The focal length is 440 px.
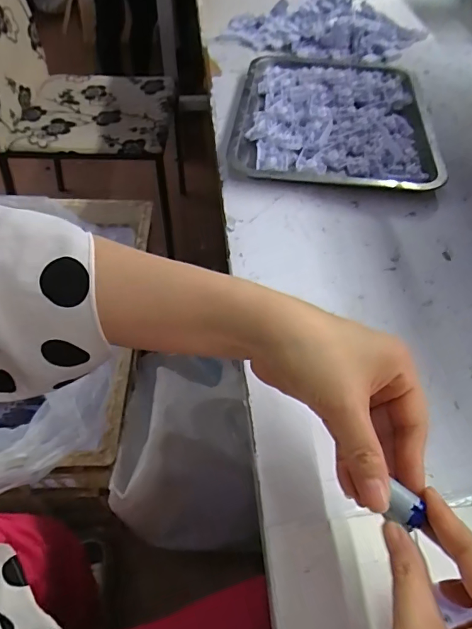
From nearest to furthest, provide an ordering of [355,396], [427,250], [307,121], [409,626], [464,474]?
1. [409,626]
2. [355,396]
3. [464,474]
4. [427,250]
5. [307,121]

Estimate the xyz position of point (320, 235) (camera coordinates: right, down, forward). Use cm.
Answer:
(9.1, -8.5, 47.3)

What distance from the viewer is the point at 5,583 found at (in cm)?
38.3

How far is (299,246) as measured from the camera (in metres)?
0.46

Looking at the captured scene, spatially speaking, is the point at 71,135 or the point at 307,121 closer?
the point at 307,121

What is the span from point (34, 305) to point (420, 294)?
1.106 feet

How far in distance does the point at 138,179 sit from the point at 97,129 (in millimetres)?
170

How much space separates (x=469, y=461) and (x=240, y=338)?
0.666ft

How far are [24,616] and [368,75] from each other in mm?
813

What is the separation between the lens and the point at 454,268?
44.8 centimetres

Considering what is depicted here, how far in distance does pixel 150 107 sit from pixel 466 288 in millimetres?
1156

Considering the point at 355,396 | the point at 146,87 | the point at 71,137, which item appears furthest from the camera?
the point at 146,87

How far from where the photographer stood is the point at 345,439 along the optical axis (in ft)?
0.77

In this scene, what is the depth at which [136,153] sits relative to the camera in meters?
1.16

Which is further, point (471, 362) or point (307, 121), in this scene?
point (307, 121)

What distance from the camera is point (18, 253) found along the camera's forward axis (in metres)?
0.27

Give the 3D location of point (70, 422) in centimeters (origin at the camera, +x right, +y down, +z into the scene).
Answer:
(-23.5, 15.3, 62.4)

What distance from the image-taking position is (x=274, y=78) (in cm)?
68.7

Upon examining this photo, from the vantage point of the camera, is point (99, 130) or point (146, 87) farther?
point (146, 87)

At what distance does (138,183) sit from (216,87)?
1.913 feet

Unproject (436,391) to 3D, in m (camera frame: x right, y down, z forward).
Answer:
(0.158, 0.061, 0.346)

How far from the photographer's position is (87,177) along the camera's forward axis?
3.979 ft

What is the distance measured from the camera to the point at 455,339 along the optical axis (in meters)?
0.39
